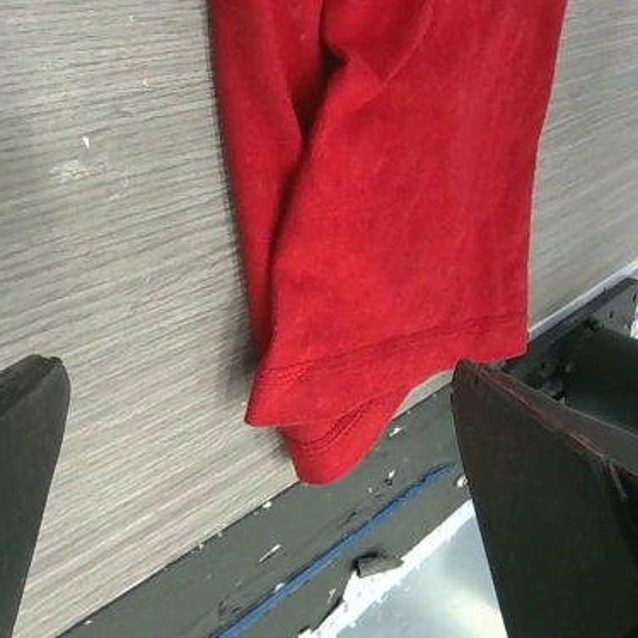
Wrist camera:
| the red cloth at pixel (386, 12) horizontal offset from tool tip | 4.4 cm right. |
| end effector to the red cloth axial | 14.3 cm. |
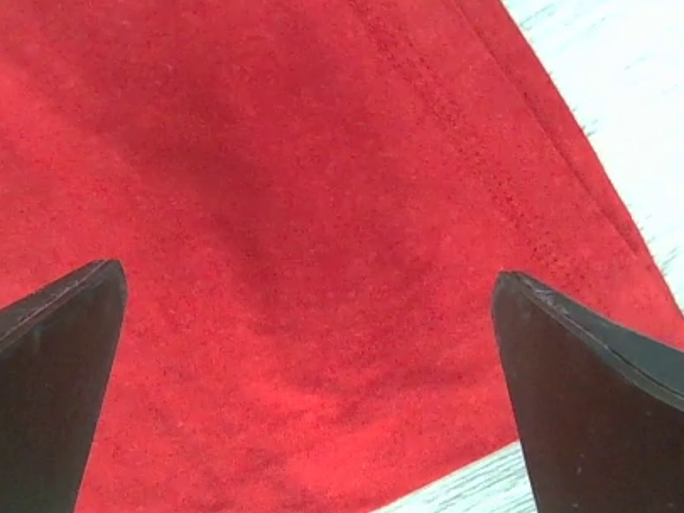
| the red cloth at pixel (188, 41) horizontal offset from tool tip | 3.7 cm left. |
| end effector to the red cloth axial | 8.7 cm. |
